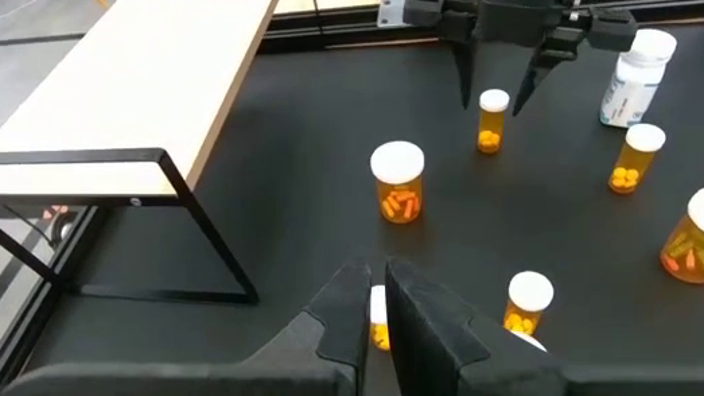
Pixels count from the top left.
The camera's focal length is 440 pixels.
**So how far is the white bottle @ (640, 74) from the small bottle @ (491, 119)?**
Looks like 13.6 cm.

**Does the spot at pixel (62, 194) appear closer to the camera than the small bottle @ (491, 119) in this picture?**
yep

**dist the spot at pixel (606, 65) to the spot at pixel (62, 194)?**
Just about 56.8 cm.

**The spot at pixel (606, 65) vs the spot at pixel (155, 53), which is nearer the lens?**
Closer: the spot at pixel (155, 53)

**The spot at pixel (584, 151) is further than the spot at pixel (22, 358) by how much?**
Around 7.4 cm deeper.

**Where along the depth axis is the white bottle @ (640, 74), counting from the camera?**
Its depth is about 40.8 cm.

